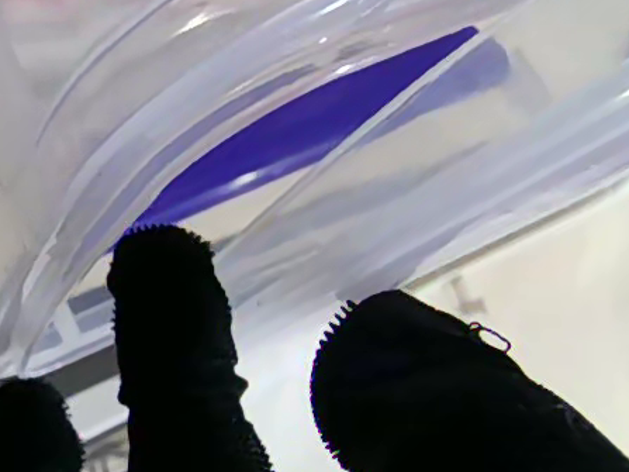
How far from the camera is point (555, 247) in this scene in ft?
2.936

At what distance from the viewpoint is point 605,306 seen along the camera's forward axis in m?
0.909

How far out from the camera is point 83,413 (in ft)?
1.621

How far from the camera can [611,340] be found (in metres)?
0.895

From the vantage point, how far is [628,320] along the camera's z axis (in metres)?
0.920

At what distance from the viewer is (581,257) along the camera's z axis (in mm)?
912

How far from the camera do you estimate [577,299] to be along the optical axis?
889 millimetres

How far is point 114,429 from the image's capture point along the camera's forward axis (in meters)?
0.501
